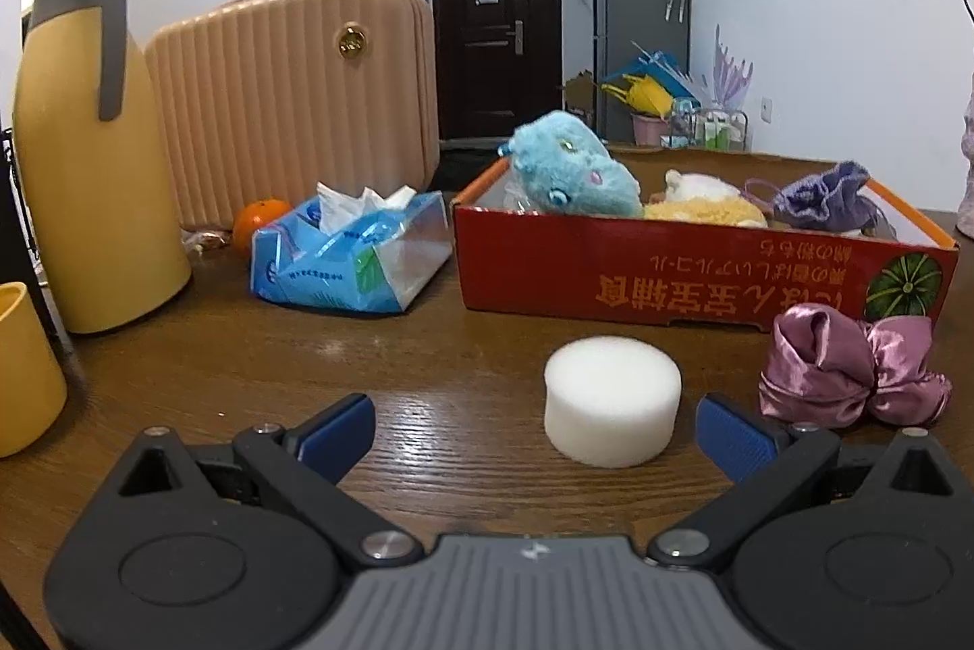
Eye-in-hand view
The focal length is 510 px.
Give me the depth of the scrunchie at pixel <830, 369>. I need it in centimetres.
About 19.2 cm.
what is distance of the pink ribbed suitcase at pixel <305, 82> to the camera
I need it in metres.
0.394 m or so.
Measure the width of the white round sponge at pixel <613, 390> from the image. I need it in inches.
Looks like 2.2 in.
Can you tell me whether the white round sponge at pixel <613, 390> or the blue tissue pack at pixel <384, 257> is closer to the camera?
The white round sponge, it seems.
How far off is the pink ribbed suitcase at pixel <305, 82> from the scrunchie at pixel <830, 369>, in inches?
My estimate is 17.5 in.
